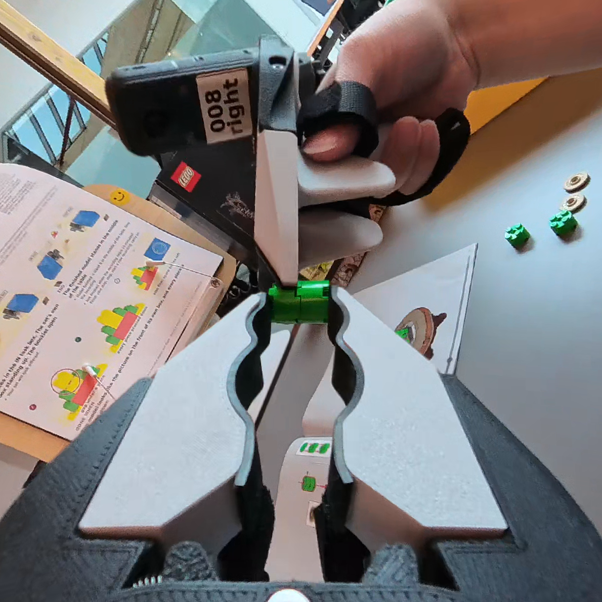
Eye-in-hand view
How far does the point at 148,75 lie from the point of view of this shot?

22.7 centimeters

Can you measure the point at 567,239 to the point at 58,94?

511.6 centimeters

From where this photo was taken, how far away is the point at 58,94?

423.4 centimeters

